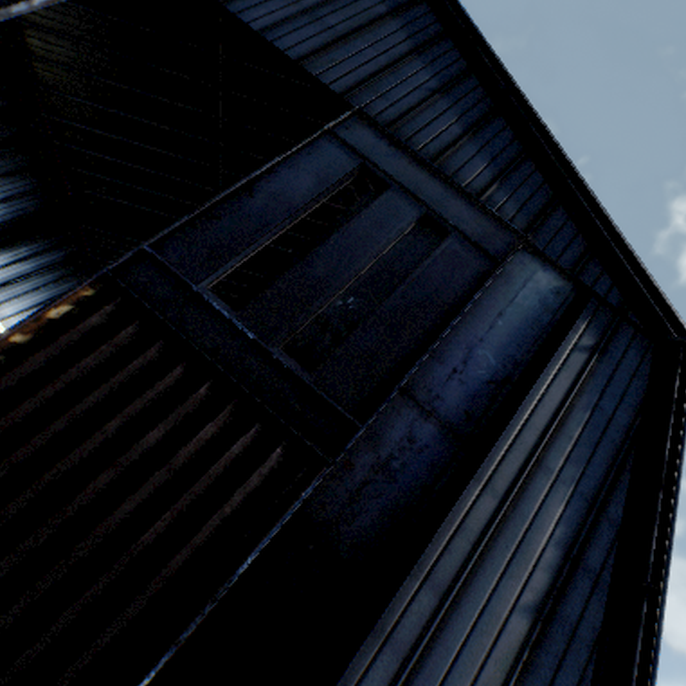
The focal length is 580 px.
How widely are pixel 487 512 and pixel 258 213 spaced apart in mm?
6393

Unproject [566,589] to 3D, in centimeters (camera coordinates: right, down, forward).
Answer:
(341, 370, 855)

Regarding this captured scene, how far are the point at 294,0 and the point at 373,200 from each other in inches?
250

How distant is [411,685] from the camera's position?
25.5 feet

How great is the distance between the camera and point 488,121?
42.9 ft

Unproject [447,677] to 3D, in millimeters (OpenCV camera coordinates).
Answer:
(1447, 4403, 7855)

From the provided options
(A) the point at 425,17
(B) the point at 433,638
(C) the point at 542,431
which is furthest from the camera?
(A) the point at 425,17

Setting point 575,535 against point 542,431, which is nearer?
point 575,535

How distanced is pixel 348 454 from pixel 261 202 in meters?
4.80

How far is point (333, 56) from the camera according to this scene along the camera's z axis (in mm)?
13068

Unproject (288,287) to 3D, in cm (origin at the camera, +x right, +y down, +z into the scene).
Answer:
(-83, -98, 993)

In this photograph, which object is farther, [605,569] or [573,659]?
[605,569]

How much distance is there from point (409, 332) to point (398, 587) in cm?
398

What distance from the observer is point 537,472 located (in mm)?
9314

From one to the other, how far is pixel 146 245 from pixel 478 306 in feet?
18.9

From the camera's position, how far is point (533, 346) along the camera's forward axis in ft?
34.1

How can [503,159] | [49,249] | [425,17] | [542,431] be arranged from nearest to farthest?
[542,431] < [503,159] < [425,17] < [49,249]

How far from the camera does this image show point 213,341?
30.5 ft

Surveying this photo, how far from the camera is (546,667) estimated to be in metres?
8.06

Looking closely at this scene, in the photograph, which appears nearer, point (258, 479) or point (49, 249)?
point (258, 479)

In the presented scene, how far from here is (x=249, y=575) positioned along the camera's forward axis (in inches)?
318

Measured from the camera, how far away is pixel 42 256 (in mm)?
32245

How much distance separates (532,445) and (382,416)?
261cm
